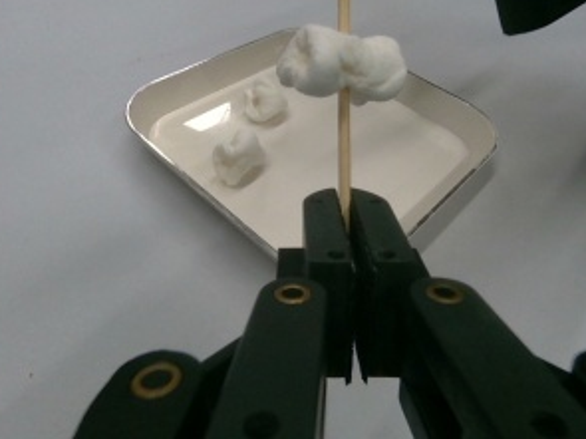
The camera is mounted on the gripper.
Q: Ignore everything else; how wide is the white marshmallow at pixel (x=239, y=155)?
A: about 24 millimetres
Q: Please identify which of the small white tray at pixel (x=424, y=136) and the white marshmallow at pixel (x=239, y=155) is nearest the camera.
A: the white marshmallow
